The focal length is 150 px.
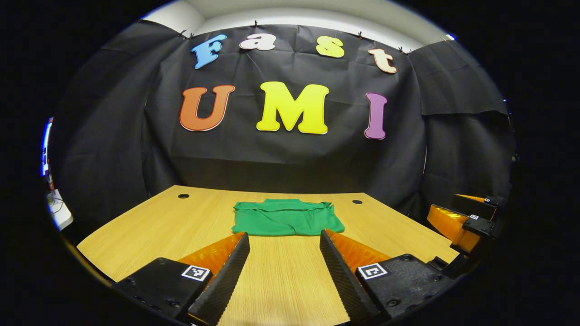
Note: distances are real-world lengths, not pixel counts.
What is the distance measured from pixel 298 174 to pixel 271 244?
0.443 meters

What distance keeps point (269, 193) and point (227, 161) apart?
273 mm

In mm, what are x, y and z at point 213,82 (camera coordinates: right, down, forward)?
(-378, -475, 552)

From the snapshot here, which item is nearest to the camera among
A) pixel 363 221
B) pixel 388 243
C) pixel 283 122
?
pixel 388 243

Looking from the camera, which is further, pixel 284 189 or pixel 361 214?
pixel 284 189

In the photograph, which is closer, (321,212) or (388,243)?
(388,243)

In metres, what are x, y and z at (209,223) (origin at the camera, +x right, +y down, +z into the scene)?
(-0.242, 0.204, 0.363)

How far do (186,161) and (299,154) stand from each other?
1.941ft

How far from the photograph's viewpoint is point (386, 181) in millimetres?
738

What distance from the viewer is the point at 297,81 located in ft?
1.953

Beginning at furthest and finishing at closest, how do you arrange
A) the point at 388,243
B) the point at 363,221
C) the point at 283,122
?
the point at 283,122 > the point at 363,221 > the point at 388,243

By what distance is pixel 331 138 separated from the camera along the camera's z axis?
0.679 m

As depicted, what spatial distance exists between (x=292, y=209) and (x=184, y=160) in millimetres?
616

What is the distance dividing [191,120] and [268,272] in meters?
0.762

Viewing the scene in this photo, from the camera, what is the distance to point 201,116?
582 mm

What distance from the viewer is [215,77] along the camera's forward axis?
1.791ft

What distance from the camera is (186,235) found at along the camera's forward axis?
28.0 centimetres

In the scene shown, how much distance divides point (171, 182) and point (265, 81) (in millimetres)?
804

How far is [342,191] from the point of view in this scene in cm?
76.3

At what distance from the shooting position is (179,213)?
37.1 cm

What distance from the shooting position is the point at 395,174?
2.359 ft

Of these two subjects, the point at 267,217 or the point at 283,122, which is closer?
the point at 267,217

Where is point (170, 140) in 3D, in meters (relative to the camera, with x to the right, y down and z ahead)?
(-0.636, -0.151, 0.582)
